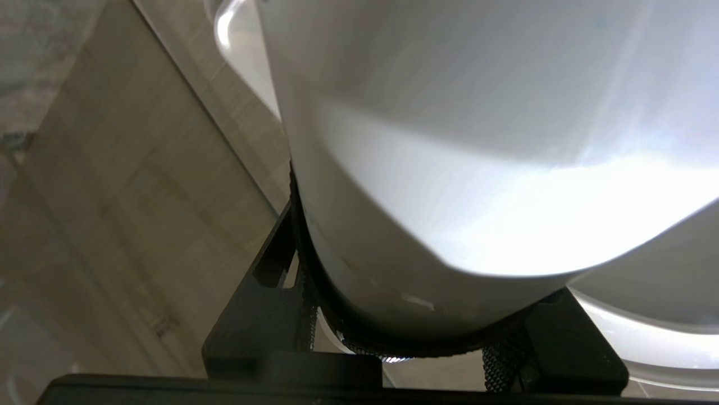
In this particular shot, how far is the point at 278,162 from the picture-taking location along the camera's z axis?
442mm

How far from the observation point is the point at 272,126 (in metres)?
0.43

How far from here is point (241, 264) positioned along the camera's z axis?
490 millimetres

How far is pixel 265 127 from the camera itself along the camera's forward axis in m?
0.44
